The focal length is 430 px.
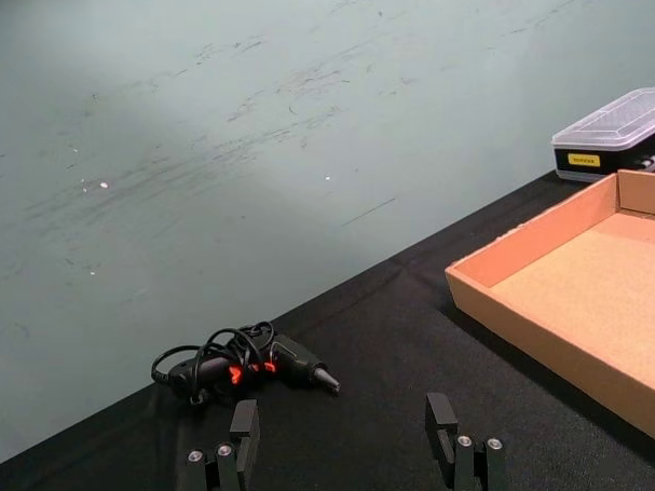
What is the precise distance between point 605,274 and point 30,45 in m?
0.694

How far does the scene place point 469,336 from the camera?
33.0 centimetres

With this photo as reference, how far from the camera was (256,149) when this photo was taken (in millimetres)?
665

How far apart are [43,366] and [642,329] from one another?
76.6 centimetres

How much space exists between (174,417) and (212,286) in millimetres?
354

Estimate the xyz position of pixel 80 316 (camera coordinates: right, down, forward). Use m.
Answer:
(-0.384, 0.111, 0.654)

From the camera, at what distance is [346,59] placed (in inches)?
26.31

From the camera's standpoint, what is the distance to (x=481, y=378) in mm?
290

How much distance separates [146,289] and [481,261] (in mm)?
528

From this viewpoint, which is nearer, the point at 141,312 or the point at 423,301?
the point at 423,301

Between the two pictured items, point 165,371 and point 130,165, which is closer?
point 130,165

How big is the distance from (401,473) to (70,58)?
0.624 m

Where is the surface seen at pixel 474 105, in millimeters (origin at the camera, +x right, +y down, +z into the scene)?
(263, -252, 760)

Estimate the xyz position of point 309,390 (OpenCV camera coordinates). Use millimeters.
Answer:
(-15, 115, 338)

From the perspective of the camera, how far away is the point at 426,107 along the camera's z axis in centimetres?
73.4

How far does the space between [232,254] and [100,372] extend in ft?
0.951

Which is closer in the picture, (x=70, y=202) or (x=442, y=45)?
(x=70, y=202)

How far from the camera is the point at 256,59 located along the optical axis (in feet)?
2.059

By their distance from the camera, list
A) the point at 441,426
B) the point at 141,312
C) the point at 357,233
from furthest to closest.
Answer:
the point at 357,233, the point at 141,312, the point at 441,426

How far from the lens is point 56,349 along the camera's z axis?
2.156 feet

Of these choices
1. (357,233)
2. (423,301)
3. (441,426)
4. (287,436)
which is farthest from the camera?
(357,233)

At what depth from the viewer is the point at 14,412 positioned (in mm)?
665

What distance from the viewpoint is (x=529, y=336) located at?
279mm
